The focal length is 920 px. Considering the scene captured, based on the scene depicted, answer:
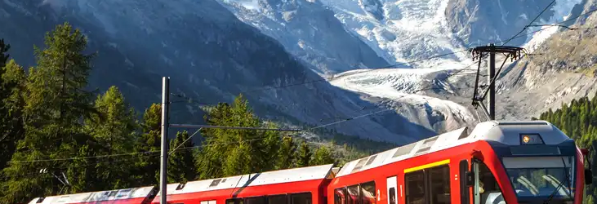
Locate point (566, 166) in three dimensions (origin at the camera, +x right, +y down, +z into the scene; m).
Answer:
(6.00, 1.44, 20.15)

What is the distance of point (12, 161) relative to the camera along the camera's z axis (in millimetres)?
61393

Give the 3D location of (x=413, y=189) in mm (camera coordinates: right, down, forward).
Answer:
(2884, 2200, 22840)

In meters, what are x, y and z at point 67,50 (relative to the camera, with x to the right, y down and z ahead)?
(-15.30, -3.45, 62.91)

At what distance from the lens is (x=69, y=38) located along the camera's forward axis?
6390 centimetres

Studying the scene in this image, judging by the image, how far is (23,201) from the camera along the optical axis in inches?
2565

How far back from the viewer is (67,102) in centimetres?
6171

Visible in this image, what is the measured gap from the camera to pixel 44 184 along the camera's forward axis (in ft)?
205

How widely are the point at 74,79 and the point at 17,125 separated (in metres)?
16.3

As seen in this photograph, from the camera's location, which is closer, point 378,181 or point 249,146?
point 378,181

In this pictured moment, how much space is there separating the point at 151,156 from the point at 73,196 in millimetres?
35950

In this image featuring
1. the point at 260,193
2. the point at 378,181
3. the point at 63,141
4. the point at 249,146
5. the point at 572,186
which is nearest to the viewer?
the point at 572,186

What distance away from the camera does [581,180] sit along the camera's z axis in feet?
66.3

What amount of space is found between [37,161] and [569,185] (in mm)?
47088

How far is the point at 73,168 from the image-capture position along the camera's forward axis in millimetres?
65738

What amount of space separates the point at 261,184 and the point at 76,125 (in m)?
32.9

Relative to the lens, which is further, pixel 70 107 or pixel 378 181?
pixel 70 107

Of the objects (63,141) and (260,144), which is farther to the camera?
(260,144)

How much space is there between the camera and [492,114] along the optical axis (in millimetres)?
35660

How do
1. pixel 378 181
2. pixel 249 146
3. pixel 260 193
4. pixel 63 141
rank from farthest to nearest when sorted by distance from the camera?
pixel 249 146 > pixel 63 141 > pixel 260 193 > pixel 378 181

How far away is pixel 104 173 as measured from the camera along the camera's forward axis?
2767 inches

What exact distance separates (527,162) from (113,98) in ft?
195

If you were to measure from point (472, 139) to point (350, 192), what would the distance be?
23.3ft
